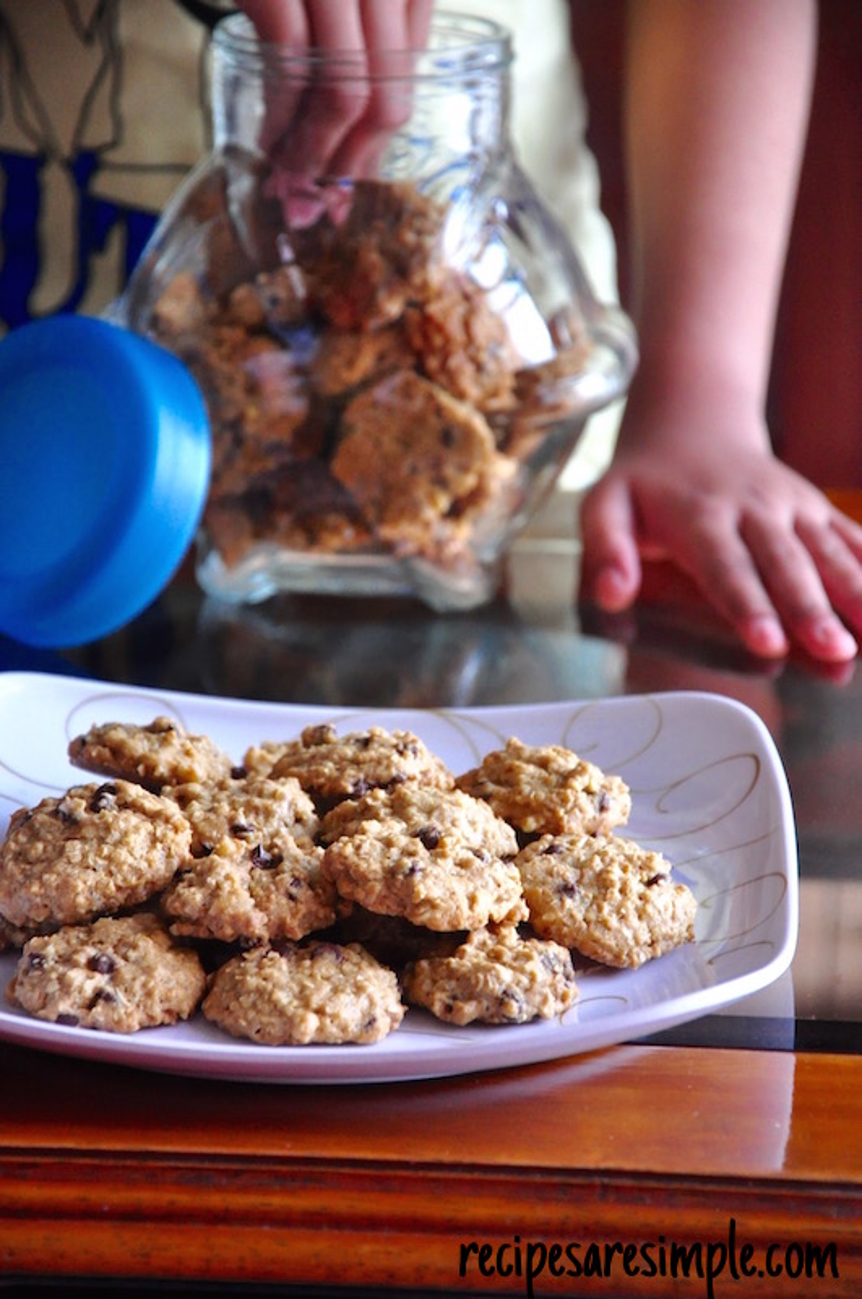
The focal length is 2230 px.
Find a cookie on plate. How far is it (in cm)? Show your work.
Pixel: (349, 762)
Opposite edges: (244, 760), (447, 767)
Apparent size = √((447 - 244)² + (767 - 760)²) = 203 px
True size ≈ 5.8 cm
Distance from the camera = focal length · true size / apparent size = 2230 · 5.8 / 203 = 63.7 cm
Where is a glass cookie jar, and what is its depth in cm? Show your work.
Pixel: (372, 322)
Opposite edges: (353, 54), (396, 590)
Apparent size = √((396 - 353)² + (590 - 54)²) = 538 px
True size ≈ 18.8 cm
Distance from the camera = focal length · true size / apparent size = 2230 · 18.8 / 538 = 77.9 cm
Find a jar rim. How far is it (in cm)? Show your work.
Pixel: (437, 56)
Opposite edges: (219, 49), (508, 49)
Apparent size = 508 - 219 = 289 px
True size ≈ 10.1 cm
Distance from the camera = focal length · true size / apparent size = 2230 · 10.1 / 289 = 77.9 cm
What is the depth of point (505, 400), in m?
0.78
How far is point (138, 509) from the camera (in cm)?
74.4
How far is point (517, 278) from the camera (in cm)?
79.9
